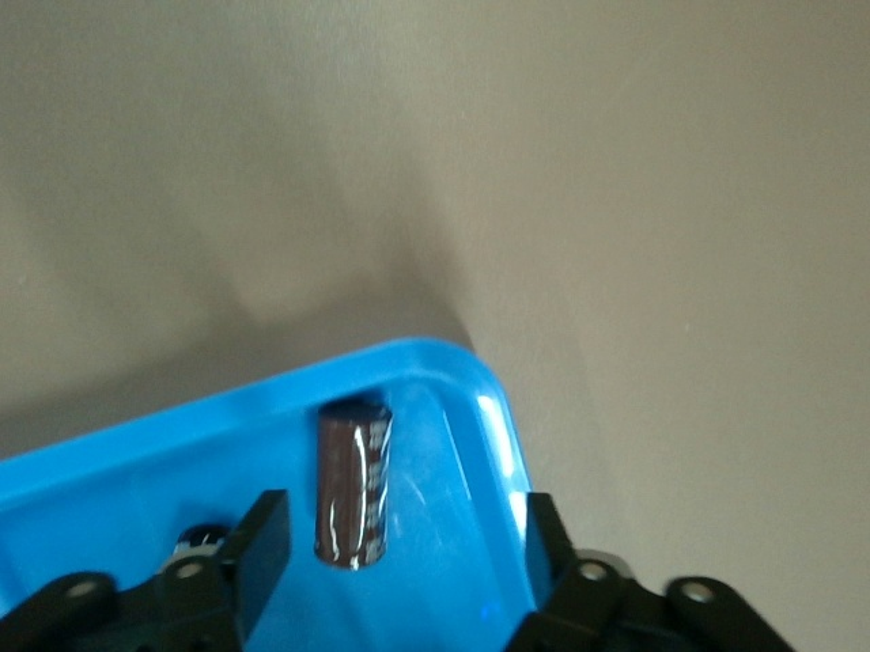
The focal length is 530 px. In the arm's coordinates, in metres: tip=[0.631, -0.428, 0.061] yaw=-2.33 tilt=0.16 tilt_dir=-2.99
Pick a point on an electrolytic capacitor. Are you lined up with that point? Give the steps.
Electrolytic capacitor: pixel (354, 482)
Going straight down, the gripper lands at: (396, 448)
Gap right in the picture ≈ -0.018 m
Gap up in the picture ≈ 0.000 m
Picture right, in the arm's axes = (cos(yaw), sin(yaw)) = (cos(-2.33), sin(-2.33)) = (-0.688, -0.725)
Picture up, in the arm's axes = (-sin(yaw), cos(yaw)) = (0.725, -0.688)
Move = gap right × picture right + gap up × picture up = -0.018 × (-0.688, -0.725) + 0.000 × (0.725, -0.688) = (0.012, 0.013) m
Target = tip + move = (0.631, -0.428) + (0.012, 0.013) = (0.643, -0.415) m
Length of the move = √(0.012² + 0.013²) = 0.018 m
Lined up (within 0.02 m)? 0.018 < 0.02, so yes
